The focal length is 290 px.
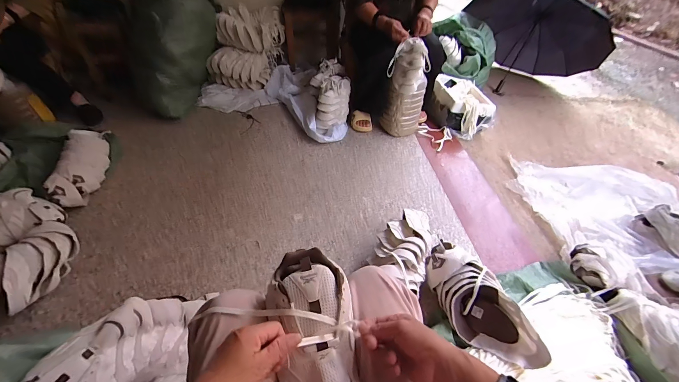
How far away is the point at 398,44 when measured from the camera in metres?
1.275

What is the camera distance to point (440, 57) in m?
1.392

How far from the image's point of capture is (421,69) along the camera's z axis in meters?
1.289

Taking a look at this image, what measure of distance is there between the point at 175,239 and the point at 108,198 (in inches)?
14.33

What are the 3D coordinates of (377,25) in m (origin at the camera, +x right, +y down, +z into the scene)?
(0.171, -0.743, 1.317)

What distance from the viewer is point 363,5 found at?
1.344 m

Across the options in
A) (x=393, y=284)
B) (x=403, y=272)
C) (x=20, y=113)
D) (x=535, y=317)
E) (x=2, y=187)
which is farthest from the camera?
(x=20, y=113)

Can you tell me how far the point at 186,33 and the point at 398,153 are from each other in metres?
1.180

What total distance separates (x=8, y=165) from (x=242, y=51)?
114.6cm

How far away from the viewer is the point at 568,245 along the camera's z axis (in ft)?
3.637

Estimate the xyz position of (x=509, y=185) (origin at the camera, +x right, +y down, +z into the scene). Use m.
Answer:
(0.770, -0.025, 1.326)

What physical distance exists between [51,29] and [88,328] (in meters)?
1.634

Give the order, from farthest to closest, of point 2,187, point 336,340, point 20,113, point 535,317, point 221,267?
point 20,113
point 2,187
point 221,267
point 535,317
point 336,340

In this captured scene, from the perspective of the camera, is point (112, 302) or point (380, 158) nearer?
point (112, 302)

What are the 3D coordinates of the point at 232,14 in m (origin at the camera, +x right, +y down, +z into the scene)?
(-0.642, -1.065, 1.764)

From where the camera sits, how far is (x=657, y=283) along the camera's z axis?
110.0cm

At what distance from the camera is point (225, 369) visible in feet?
0.991

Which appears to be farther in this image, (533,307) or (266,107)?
(266,107)

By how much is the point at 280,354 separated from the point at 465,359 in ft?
0.699

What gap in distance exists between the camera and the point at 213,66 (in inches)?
65.36

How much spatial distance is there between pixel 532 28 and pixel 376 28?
1.625 meters

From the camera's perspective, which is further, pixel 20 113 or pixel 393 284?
pixel 20 113

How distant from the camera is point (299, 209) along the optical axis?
44.92 inches
